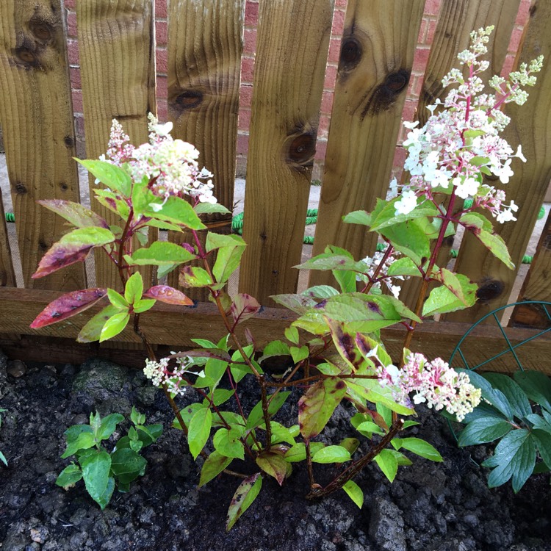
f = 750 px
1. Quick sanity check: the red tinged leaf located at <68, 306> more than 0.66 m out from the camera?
yes
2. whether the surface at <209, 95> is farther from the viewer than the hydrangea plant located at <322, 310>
yes
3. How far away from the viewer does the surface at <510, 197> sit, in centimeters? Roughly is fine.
138 cm, roughly.
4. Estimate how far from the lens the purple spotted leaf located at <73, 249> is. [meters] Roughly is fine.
About 0.84 m from the camera.
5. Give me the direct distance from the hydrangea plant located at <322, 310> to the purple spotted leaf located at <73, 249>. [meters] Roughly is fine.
It comes to 0.30 m.
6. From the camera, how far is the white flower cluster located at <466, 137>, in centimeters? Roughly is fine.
About 87 cm.
